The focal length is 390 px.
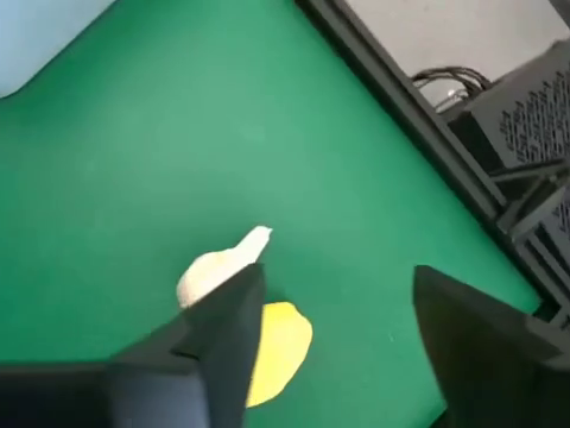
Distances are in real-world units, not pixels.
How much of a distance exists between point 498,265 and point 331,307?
13.4 cm

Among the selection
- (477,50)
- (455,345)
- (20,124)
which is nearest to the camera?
(455,345)

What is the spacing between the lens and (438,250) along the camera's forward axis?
281 millimetres

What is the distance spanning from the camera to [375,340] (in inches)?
10.76

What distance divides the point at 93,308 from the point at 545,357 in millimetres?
255

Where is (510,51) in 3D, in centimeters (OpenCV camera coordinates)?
(70.3, -50.6, 116.4)

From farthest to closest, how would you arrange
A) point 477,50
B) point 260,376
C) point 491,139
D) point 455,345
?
point 477,50
point 491,139
point 260,376
point 455,345

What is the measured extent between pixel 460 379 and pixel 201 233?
20.5 centimetres

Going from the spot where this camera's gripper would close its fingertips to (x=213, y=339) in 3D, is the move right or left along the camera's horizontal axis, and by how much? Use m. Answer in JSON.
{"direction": "left", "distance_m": 0.028}

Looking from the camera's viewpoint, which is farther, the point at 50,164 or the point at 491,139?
the point at 491,139

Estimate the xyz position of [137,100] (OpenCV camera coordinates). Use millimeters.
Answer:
(-96, -74, 257)

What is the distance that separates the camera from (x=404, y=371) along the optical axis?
0.276 meters

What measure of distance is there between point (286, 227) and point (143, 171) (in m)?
0.101

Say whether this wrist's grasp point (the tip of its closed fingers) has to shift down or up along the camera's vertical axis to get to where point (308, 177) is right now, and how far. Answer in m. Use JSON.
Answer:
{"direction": "up", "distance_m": 0.044}

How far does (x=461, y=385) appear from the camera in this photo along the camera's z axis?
3.07 inches

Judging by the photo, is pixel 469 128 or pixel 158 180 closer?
pixel 158 180

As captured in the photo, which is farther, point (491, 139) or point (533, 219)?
point (491, 139)

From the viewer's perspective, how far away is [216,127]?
10.34 inches

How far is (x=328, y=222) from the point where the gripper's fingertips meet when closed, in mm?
164

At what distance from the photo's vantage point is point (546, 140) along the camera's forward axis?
0.597 meters

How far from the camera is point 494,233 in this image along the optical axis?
283mm

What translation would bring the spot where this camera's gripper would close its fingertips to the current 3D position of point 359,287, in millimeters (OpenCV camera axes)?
(37, 33, 164)

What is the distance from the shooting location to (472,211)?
0.283m

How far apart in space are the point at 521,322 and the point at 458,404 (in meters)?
0.022

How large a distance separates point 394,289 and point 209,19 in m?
0.227

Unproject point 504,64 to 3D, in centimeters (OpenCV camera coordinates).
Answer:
(68.1, -46.3, 116.0)

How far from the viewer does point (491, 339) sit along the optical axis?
6.8 cm
